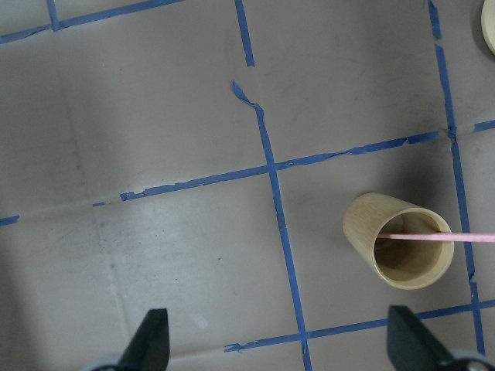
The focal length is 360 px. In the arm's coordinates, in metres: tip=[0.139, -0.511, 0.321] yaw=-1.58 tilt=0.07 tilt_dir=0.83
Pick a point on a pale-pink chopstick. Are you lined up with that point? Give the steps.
Pale-pink chopstick: at (441, 236)
Going straight down, the gripper lands at: (271, 217)
Offset right in the image ~ 0.165 m
Offset up in the image ~ -0.003 m
Image right, in the arm's axes = (cos(yaw), sin(yaw)) = (cos(-1.58), sin(-1.58)) = (-0.009, -1.000)
Image up, in the arm's axes = (-sin(yaw), cos(yaw)) = (1.000, -0.009)
Move = offset right * image right + offset up * image up = 0.165 * (-0.009, -1.000) + (-0.003) * (1.000, -0.009) = (-0.004, -0.165) m
Target = tip + move = (0.139, -0.511) + (-0.004, -0.165) = (0.135, -0.676) m
Length of the move = sqrt((-0.004)**2 + (-0.165)**2) = 0.165 m
Lined up (within 0.02 m)? 0.165 >= 0.02, so no
